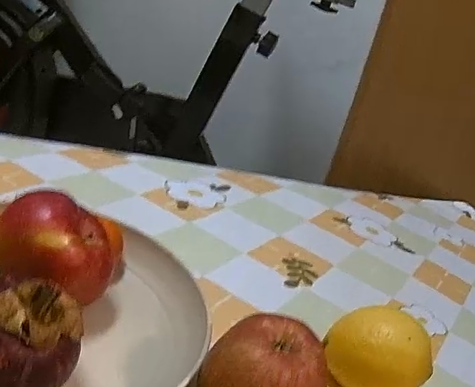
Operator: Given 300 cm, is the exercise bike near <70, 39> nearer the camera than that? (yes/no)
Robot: yes
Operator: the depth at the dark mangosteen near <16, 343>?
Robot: 19.0 cm
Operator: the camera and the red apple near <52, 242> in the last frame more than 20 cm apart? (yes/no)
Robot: yes
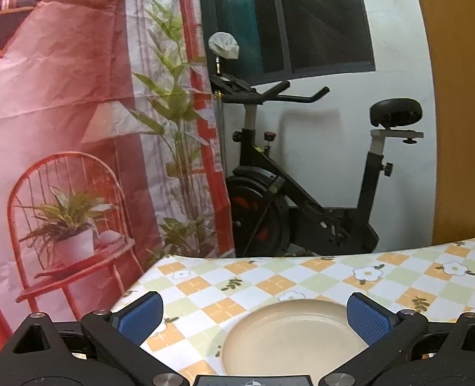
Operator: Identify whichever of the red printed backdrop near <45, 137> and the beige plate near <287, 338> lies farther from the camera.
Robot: the red printed backdrop
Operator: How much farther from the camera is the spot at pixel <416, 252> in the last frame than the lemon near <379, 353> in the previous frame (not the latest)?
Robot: 24.0 cm
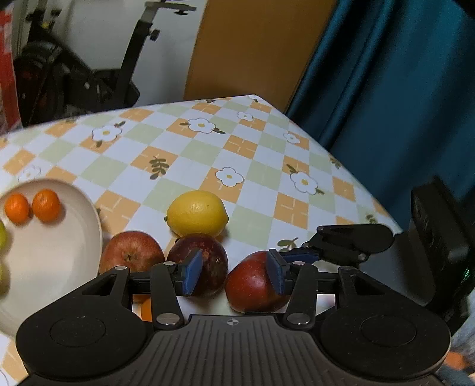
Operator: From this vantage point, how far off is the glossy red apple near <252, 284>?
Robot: 15.7 cm
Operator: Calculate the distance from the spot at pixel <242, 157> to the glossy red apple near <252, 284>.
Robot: 25.2 cm
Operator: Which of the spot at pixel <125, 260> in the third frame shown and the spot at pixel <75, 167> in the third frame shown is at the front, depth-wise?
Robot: the spot at pixel <125, 260> in the third frame shown
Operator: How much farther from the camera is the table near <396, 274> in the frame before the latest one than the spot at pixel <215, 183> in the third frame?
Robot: 13.7 cm
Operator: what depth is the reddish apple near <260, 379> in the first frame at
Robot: 22.2 cm
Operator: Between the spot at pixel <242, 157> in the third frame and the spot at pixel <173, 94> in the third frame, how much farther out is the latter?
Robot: 75.4 cm
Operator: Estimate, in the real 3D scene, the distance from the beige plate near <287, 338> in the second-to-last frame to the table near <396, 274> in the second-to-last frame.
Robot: 24.9 cm
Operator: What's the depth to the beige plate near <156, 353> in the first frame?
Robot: 27.3 cm
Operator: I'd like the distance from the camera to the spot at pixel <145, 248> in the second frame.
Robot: 99.4 cm
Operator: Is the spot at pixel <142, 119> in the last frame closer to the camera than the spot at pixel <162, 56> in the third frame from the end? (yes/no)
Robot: yes
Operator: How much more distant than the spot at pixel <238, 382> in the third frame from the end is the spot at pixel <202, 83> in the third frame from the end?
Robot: 85.6 cm
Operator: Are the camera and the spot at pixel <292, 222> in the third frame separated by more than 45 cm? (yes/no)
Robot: no
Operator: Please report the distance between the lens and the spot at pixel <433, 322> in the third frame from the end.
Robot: 39.9 cm
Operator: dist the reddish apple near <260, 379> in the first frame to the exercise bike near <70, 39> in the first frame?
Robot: 104.8 cm
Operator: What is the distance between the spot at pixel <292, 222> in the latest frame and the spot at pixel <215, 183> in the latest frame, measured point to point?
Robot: 12.3 cm
